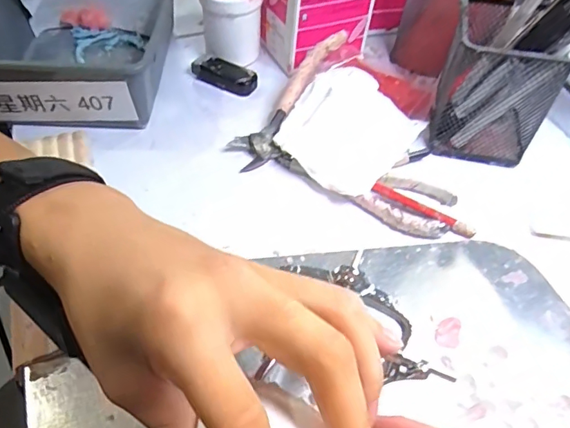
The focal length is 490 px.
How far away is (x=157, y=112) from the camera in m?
0.414

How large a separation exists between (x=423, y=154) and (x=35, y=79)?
0.298m

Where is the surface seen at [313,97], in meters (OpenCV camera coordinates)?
(0.022, -0.090, 0.391)

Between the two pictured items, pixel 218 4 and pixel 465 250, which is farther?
pixel 218 4

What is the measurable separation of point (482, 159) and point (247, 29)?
0.744 ft

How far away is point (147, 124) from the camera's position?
403 millimetres

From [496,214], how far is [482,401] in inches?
5.75

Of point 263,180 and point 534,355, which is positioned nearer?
point 534,355

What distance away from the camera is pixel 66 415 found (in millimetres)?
256

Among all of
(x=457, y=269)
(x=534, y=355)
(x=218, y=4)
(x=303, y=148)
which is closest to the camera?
(x=534, y=355)

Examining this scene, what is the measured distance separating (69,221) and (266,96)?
0.914 feet

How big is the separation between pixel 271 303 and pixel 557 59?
0.897 feet

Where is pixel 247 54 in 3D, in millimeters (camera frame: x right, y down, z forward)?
(-35, -147, 463)

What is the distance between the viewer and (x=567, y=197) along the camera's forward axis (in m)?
0.379

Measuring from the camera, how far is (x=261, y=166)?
0.384m

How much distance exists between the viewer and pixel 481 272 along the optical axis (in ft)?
1.085

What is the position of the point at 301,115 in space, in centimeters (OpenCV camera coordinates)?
(1.2, -7.6, 38.5)

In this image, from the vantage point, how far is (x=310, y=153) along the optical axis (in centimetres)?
37.2

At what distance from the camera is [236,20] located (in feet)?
1.404

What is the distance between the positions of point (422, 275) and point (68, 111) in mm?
295

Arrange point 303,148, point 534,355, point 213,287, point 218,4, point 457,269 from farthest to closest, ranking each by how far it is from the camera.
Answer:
point 218,4, point 303,148, point 457,269, point 534,355, point 213,287

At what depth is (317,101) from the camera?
38.7 cm

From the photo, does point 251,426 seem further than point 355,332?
No
